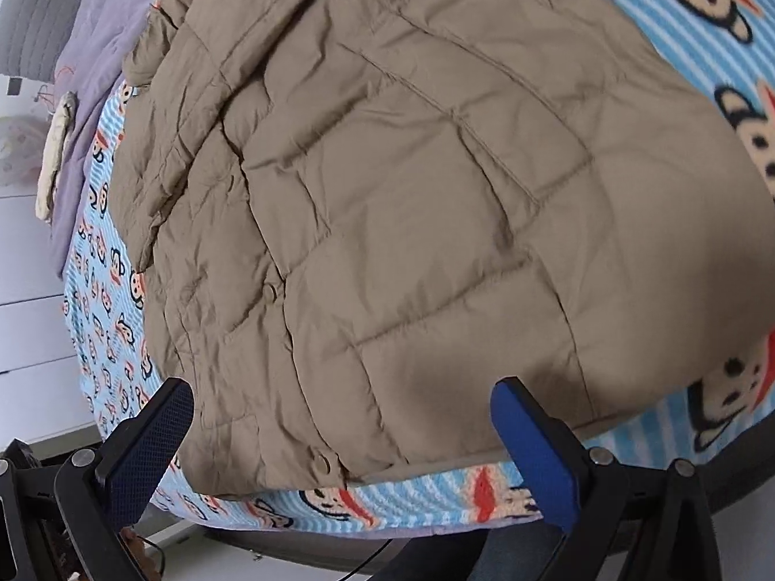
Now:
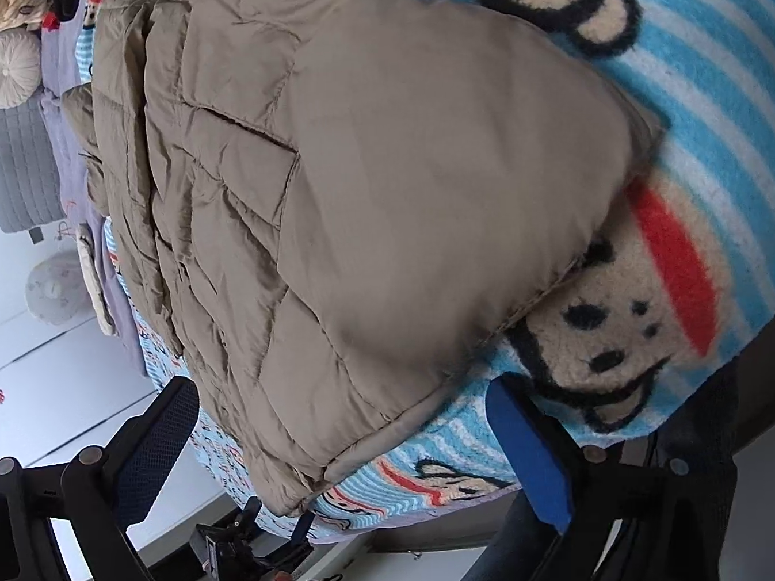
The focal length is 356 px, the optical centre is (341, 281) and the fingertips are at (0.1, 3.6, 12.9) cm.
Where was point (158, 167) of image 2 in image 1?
[290, 56]
